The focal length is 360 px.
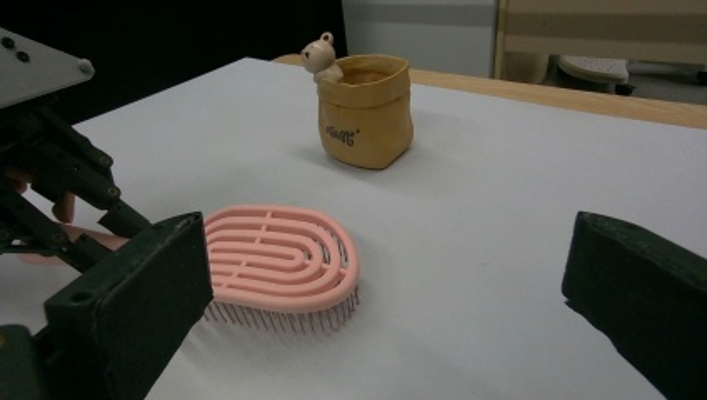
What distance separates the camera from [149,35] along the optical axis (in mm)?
1223

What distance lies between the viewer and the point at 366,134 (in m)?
0.29

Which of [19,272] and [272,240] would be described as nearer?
[272,240]

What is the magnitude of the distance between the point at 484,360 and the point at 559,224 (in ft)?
0.36

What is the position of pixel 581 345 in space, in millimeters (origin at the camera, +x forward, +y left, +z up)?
(168, -107, -68)

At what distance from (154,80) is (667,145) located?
1.43 metres

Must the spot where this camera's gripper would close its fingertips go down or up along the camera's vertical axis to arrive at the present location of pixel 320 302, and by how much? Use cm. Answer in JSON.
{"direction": "down", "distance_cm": 4.4}

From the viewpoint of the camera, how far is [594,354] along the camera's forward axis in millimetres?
164

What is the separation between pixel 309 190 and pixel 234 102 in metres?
0.27

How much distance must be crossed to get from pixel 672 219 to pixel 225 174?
0.34m

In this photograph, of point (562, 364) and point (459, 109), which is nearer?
point (562, 364)

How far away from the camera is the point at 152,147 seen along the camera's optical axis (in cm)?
42.3

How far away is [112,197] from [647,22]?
1439 millimetres

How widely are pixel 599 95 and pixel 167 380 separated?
47.7 cm

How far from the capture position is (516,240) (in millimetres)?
226

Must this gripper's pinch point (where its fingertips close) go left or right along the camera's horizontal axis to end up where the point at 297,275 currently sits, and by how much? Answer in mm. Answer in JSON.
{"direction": "left", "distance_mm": 37}

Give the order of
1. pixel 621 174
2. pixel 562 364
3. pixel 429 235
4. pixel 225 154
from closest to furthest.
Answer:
pixel 562 364 → pixel 429 235 → pixel 621 174 → pixel 225 154

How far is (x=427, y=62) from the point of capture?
1.57m

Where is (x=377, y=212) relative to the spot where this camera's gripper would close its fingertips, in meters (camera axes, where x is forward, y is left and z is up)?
(0.155, -0.010, -0.003)

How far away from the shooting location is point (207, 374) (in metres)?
0.18

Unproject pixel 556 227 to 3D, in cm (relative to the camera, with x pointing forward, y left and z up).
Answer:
(22.9, -12.9, -1.8)

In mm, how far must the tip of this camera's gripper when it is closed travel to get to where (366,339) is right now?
100

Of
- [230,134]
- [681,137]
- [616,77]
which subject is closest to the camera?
[681,137]

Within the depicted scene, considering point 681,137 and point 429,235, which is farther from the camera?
point 681,137

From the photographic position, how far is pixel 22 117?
0.660 feet

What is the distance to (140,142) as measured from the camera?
0.44 meters

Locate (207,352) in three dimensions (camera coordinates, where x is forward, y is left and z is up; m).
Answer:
(0.195, 0.078, -0.083)
